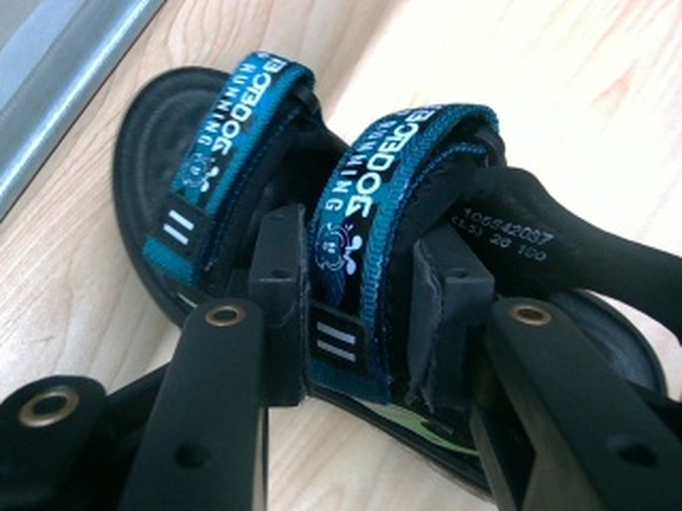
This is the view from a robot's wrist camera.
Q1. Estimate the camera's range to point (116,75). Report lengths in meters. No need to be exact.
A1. around 0.18 meters

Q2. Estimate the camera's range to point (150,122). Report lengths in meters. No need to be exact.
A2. around 0.17 meters

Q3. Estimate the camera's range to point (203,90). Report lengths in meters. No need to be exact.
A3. around 0.17 meters

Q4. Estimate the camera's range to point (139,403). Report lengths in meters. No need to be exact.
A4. around 0.07 meters

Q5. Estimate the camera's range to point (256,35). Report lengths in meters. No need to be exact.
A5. around 0.19 meters

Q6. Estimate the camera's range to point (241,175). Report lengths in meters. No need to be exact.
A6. around 0.11 meters

